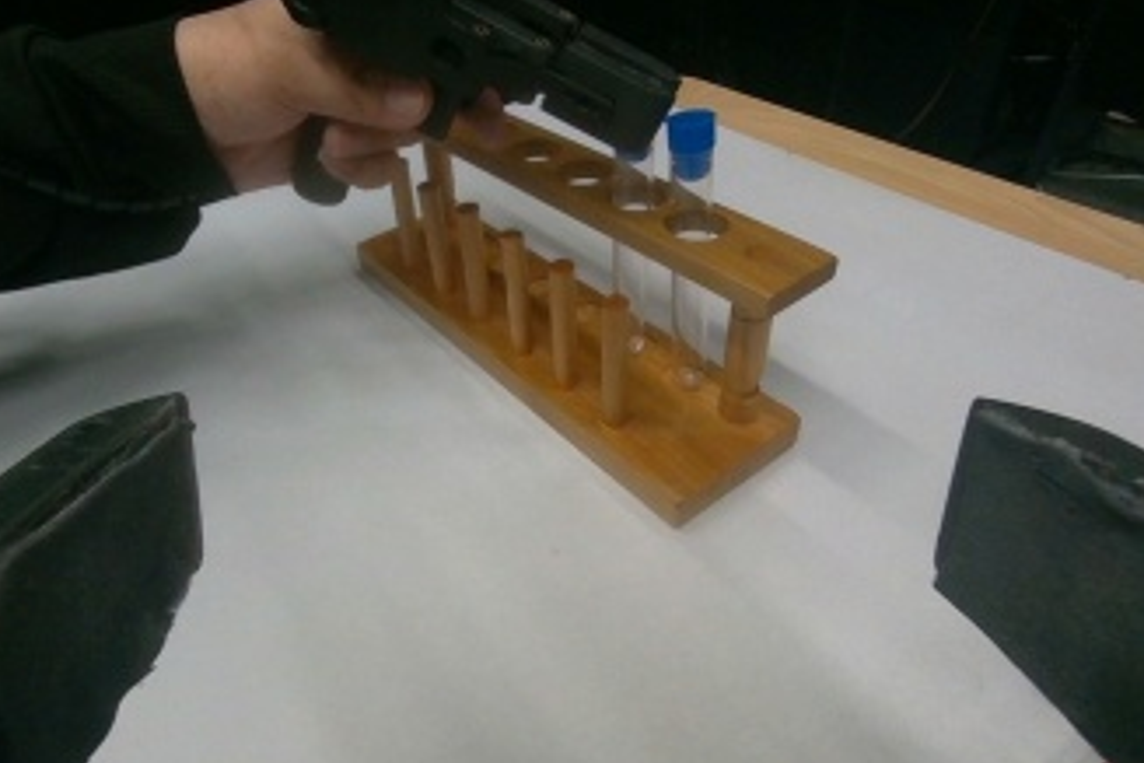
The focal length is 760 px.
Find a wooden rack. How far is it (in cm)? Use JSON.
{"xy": [676, 439], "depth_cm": 28.7}
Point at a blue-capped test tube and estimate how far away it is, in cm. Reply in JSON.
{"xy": [694, 124], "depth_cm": 24.8}
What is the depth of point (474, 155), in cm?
33.7
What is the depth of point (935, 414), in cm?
30.5
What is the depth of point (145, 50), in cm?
28.1
